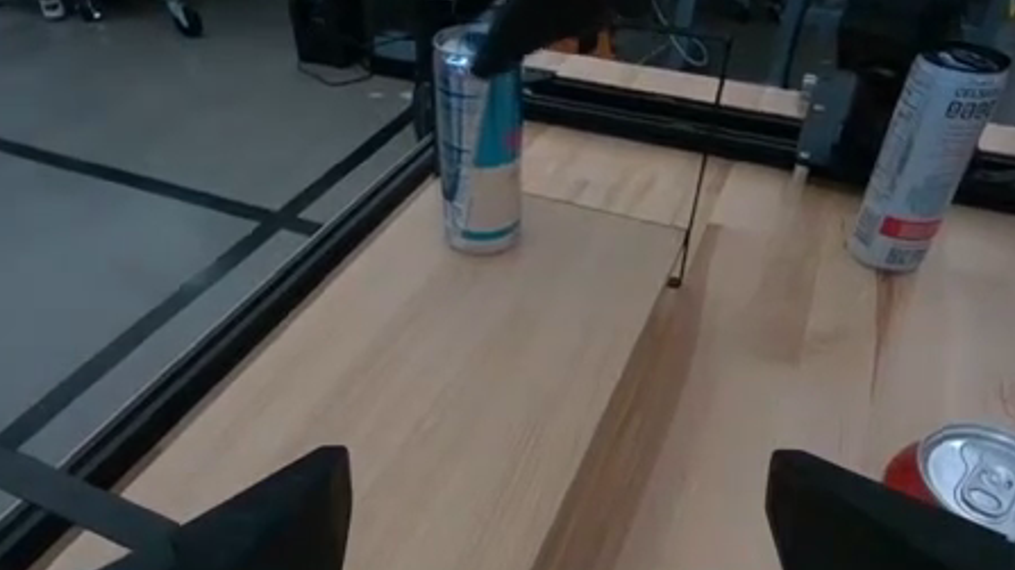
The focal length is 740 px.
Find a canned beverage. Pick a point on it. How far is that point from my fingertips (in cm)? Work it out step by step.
Where the fingertips would meet: at (579, 490), depth ≈ 11.0 cm
Canned beverage: at (477, 103), depth ≈ 43.1 cm
Forward = object depth − fingertip depth = 43.1 − 11.0 = 32.1 cm
Right of the fingertips ≈ -3.0 cm
Down from the fingertips ≈ -17.1 cm
Straight-line distance = √(forward² + right² + down²) = √(32.1² + (-3.0)² + (-17.1)²) = 36.5 cm
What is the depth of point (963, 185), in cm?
63.8
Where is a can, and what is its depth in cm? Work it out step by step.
Location: (957, 71)
Edges: (886, 137), (963, 172)
Apparent size = √((963 − 886)² + (172 − 137)²) = 85 px
True size ≈ 5.5 cm
Distance = focal length × true size ÷ apparent size = 740 × 5.5 ÷ 85 = 47.9 cm
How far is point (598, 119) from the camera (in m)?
0.73
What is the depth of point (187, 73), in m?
3.17
